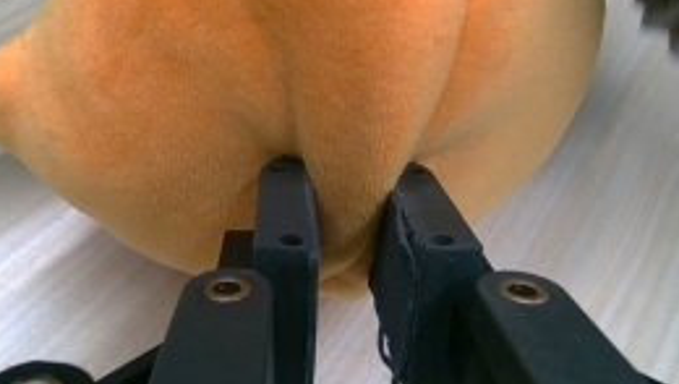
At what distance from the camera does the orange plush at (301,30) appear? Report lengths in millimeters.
Estimated at 92 millimeters.
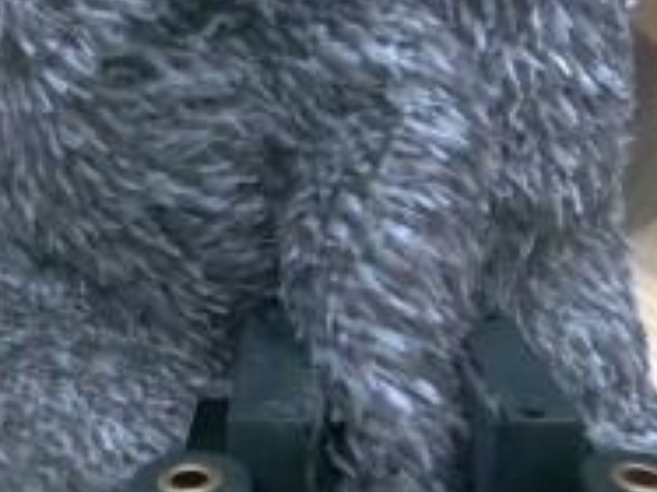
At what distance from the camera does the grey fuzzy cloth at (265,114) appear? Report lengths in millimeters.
Estimated at 95 millimeters.
